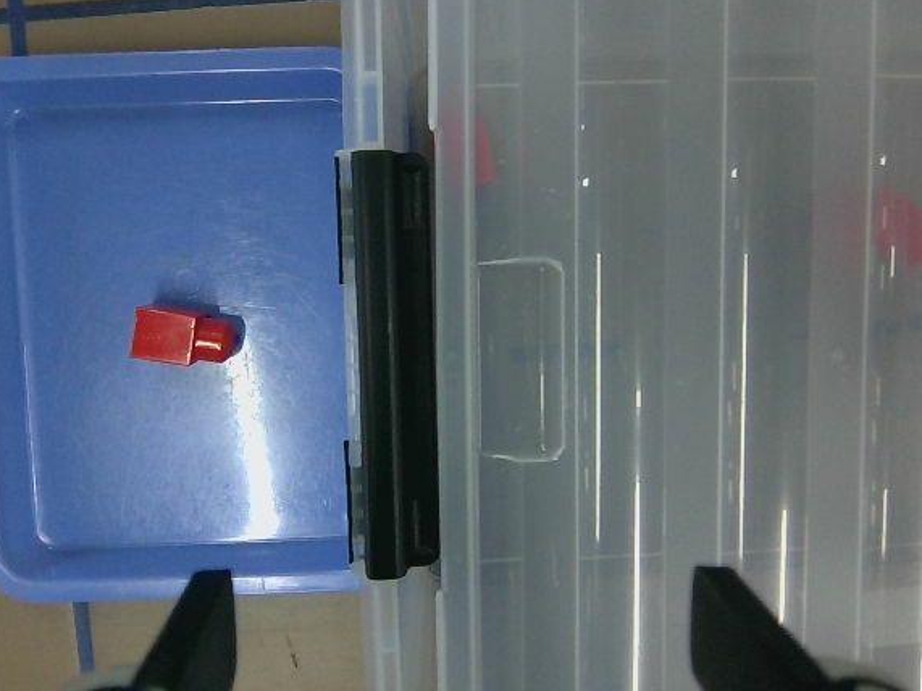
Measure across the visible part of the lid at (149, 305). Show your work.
Physical size ≈ 33.2 cm
Endpoints: (141, 53), (159, 594)
Size in the image = √((159 - 141)² + (594 - 53)²) = 541 px
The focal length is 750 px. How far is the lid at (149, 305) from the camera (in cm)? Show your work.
Depth = focal length × physical size / size in the image = 750 × 33.2 / 541 = 46.0 cm
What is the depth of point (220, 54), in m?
0.445
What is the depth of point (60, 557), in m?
0.480
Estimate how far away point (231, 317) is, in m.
0.479
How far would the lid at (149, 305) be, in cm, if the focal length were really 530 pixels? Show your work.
Depth = focal length × physical size / size in the image = 530 × 33.2 / 541 = 32.5 cm
